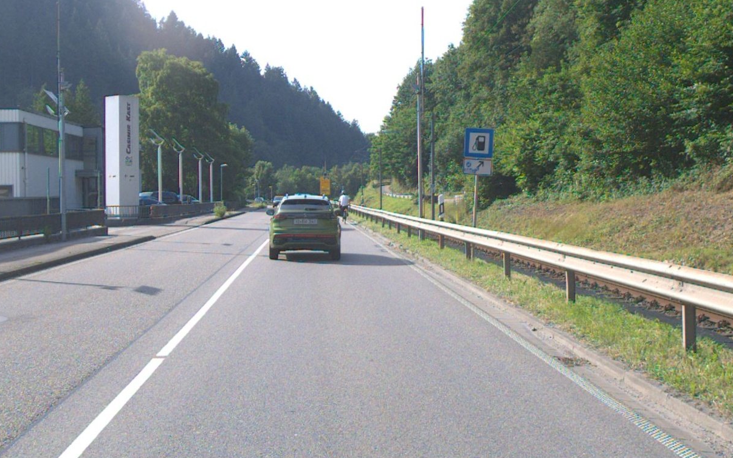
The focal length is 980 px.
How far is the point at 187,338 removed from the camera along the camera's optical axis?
412 inches

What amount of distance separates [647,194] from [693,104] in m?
6.19

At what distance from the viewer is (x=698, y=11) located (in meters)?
37.6

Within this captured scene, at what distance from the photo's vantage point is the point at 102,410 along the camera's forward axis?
22.7ft

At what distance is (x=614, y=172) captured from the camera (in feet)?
152

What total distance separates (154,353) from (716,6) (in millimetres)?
30105

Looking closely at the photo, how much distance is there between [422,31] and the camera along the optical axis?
29277mm

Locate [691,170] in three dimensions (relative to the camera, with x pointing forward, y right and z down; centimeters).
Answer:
(3792, 1242, -215)

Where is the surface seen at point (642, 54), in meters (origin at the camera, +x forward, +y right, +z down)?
(39.34, 10.98, -6.62)

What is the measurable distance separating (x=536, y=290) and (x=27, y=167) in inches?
1809

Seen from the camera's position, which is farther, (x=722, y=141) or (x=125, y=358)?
(x=722, y=141)

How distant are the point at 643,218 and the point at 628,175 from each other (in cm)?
993

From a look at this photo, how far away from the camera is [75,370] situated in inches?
335

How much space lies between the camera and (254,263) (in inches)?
866

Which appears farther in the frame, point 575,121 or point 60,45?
point 575,121

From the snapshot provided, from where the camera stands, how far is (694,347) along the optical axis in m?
8.78

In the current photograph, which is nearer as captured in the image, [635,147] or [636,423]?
[636,423]

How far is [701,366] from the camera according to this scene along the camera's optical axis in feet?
27.1

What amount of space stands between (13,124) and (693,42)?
35.9 m

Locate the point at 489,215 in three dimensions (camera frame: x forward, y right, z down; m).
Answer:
(63.25, 7.88, -0.84)

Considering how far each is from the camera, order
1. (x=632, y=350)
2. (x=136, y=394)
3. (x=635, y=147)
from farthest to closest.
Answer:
(x=635, y=147) → (x=632, y=350) → (x=136, y=394)

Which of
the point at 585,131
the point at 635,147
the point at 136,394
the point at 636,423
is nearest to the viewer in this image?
the point at 636,423

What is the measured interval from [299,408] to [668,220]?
27909mm
